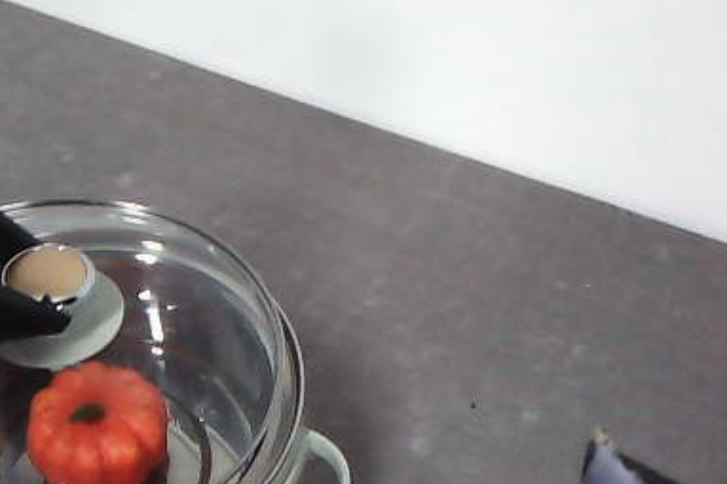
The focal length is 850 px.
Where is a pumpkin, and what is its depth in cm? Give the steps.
Position in the image: (97, 428)
Opposite edges: (45, 478), (151, 384)
Size in the image = sqrt((151 - 45)**2 + (478 - 384)**2) = 142 px
Real size ~ 7.8 cm
Distance from the camera = focal length * real size / size in the image = 850 * 7.8 / 142 = 46.7 cm
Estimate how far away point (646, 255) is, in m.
0.76
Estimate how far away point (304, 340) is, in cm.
67.1
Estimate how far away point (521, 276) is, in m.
0.73
